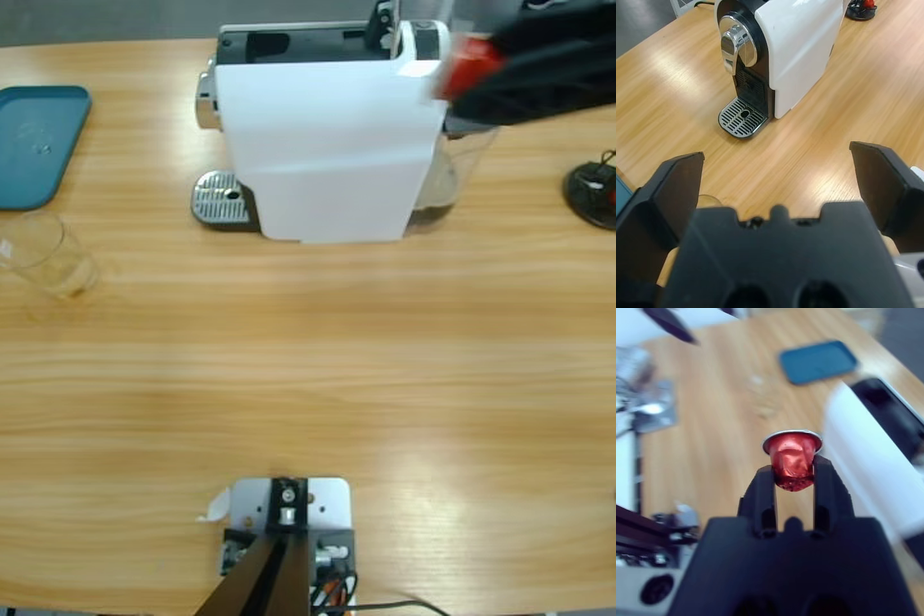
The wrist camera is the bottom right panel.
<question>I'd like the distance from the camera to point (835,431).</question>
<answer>approximately 27.9 cm</answer>
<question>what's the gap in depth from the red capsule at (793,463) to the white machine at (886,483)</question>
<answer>approximately 10.1 cm</answer>
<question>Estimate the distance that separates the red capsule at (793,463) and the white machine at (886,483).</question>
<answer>approximately 15.6 cm</answer>
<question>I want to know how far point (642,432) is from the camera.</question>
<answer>approximately 55.1 cm</answer>
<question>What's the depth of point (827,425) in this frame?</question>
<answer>approximately 29.8 cm</answer>
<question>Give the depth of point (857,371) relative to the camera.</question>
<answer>approximately 59.2 cm</answer>
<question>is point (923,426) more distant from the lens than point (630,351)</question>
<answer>no</answer>
